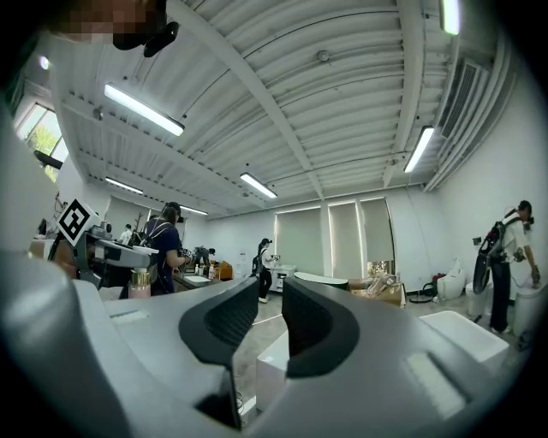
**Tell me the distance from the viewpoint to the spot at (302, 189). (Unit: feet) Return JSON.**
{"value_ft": 12.6}

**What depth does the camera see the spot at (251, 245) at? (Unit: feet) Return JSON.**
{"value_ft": 15.6}

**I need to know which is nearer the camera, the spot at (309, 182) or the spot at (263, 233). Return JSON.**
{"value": "spot at (309, 182)"}

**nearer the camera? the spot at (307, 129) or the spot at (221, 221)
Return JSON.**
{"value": "spot at (307, 129)"}

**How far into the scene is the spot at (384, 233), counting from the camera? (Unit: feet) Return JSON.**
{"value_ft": 9.3}

